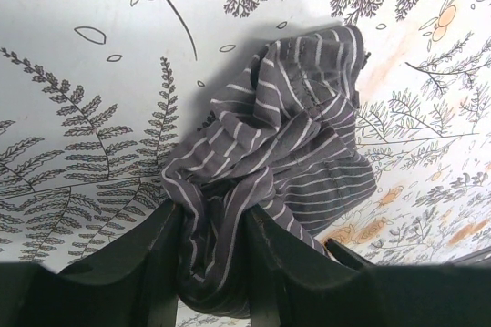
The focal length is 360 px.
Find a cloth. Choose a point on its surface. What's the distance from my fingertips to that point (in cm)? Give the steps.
Where the fingertips would meet: pixel (211, 203), depth ≈ 14.9 cm
Cloth: pixel (278, 148), depth ≈ 12.9 cm
Forward = object depth − fingertip depth = 12.9 − 14.9 = -2.0 cm
Right of the fingertips ≈ 2.4 cm
Down from the fingertips ≈ -2.2 cm
Total distance = √(forward² + right² + down²) = √((-2.0)² + 2.4² + (-2.2)²) = 3.8 cm
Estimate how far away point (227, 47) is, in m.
0.119
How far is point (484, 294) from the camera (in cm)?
3.2
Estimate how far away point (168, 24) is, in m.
0.105
